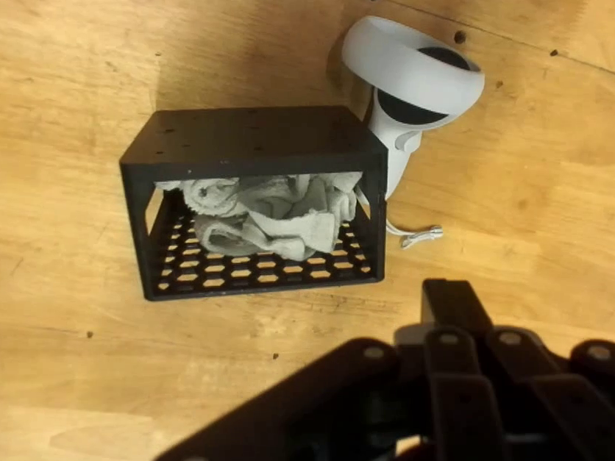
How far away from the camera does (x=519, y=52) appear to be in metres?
0.398

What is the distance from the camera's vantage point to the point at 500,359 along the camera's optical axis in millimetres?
115

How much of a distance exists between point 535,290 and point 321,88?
27.4 cm

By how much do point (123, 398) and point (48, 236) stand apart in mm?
159

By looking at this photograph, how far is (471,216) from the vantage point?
1.471 ft

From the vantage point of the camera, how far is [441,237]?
0.449 m

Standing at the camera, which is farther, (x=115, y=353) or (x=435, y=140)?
(x=115, y=353)

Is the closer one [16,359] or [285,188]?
[285,188]

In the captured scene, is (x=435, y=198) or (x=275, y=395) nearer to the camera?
(x=275, y=395)

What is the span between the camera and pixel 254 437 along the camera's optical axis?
0.093 m

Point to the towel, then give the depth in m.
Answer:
(290,217), 0.309 m

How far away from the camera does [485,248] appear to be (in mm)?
463

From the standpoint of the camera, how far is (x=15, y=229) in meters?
0.409

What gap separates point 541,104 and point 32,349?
1.482 ft

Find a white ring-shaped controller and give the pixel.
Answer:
(415, 70)

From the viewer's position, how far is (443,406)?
92mm

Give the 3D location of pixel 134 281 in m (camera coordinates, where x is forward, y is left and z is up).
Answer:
(0.437, 0.135, -0.041)

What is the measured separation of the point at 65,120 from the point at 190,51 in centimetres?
9.8

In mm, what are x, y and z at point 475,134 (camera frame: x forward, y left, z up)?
(420, -133, 76)
